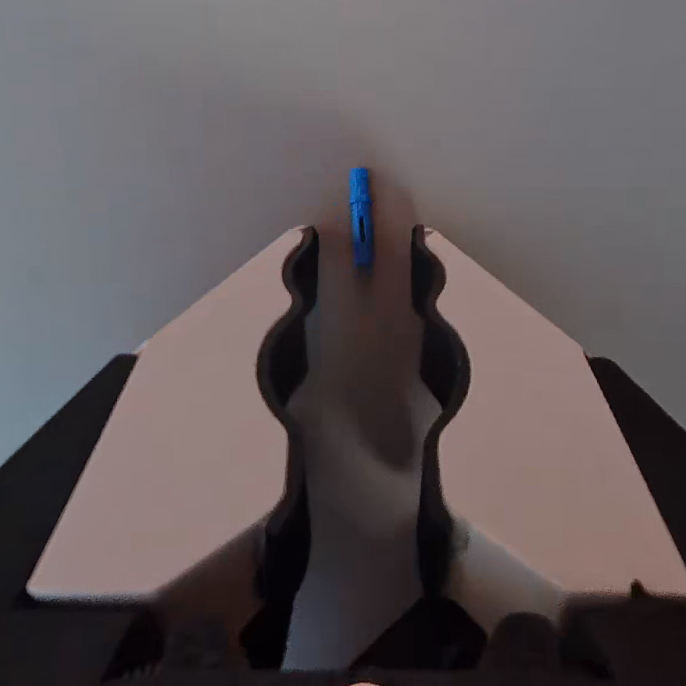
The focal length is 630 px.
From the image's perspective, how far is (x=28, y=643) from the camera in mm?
63

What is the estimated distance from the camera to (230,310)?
0.347ft

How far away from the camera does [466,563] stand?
0.072 metres

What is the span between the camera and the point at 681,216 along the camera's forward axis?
153 mm

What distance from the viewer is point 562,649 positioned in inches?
2.62

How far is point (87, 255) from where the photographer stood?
0.156 metres

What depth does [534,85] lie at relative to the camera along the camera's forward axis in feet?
0.510

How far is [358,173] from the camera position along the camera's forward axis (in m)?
0.151
